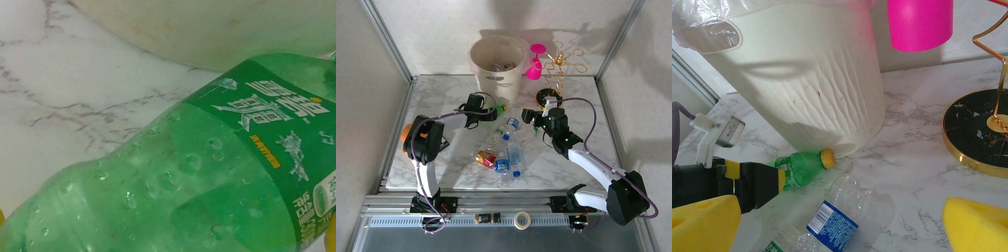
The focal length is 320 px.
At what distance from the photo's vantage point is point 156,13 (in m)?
0.108

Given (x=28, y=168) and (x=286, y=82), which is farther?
(x=28, y=168)

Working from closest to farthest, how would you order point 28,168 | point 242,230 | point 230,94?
point 242,230, point 230,94, point 28,168

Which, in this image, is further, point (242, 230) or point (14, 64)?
point (14, 64)

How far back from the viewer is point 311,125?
0.088m

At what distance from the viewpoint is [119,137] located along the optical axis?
0.132 meters

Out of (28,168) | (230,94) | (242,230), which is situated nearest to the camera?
(242,230)

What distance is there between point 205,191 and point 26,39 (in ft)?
0.327

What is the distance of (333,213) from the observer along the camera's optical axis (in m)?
0.090

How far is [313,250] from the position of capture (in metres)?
0.144

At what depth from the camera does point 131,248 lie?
0.073 m

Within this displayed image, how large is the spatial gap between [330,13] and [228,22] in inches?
1.15

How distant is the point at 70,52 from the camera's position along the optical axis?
0.438 ft

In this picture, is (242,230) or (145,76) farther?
(145,76)

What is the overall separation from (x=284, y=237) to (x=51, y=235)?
0.056 m

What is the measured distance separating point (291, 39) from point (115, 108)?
7.3cm

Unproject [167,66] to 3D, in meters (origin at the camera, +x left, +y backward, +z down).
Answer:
(0.000, -0.143, -0.027)

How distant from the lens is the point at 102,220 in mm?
75

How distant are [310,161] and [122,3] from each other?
8.0 cm

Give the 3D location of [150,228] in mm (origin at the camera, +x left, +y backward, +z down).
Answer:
(4, -75, 24)

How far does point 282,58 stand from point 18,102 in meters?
0.102

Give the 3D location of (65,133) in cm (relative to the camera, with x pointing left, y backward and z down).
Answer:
(4.1, -12.7, 0.3)

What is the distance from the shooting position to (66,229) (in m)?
0.073
